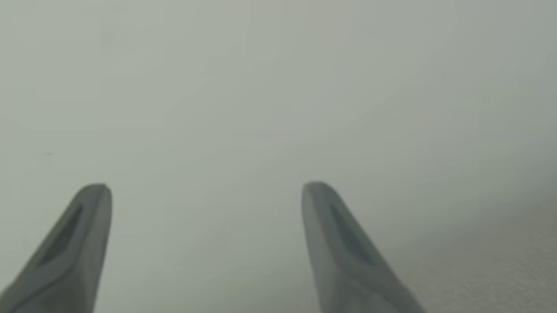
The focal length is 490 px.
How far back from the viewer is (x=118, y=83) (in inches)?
18.92

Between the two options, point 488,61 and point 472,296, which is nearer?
point 472,296

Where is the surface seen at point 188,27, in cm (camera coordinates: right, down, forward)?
(-9.2, -13.3, 48.5)

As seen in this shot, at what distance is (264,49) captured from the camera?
1.692 ft

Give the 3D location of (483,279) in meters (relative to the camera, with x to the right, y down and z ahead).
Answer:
(0.167, 0.101, 0.414)

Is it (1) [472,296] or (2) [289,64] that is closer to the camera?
(1) [472,296]

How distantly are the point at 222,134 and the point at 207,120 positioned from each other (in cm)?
2.3

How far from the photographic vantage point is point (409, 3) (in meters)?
0.55

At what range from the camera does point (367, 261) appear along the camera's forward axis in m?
0.08

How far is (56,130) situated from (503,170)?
551 millimetres

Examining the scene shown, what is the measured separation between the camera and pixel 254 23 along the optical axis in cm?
50.4

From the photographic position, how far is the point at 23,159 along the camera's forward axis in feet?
1.55

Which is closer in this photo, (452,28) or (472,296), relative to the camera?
(472,296)

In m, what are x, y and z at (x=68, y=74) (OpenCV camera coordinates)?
(-0.211, -0.083, 0.463)

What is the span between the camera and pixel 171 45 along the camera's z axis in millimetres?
485

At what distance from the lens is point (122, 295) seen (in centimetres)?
55.4

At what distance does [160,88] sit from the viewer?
494 mm

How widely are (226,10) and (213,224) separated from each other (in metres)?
0.24

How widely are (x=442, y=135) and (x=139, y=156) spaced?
0.36 metres

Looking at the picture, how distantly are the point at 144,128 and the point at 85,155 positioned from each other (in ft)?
0.23

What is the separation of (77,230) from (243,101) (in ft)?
1.47
